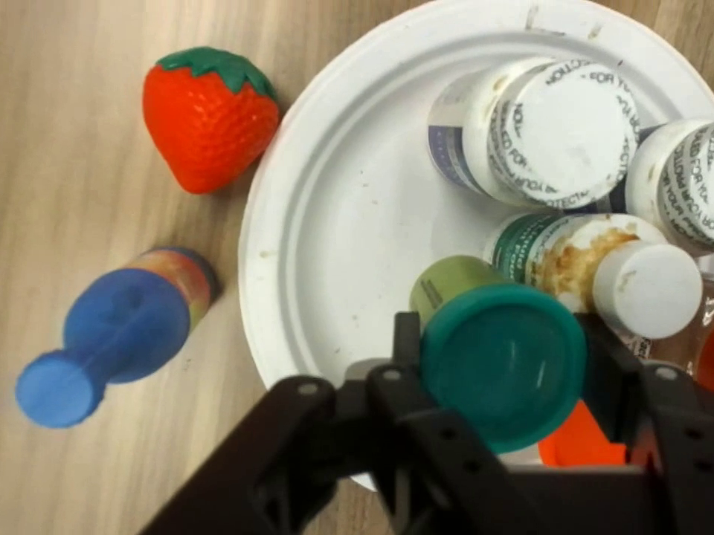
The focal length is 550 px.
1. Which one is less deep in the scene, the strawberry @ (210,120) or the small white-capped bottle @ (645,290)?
the small white-capped bottle
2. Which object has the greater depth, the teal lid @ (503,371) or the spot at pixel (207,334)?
the spot at pixel (207,334)
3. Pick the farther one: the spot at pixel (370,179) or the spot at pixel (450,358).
the spot at pixel (370,179)
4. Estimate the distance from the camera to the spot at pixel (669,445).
89 mm
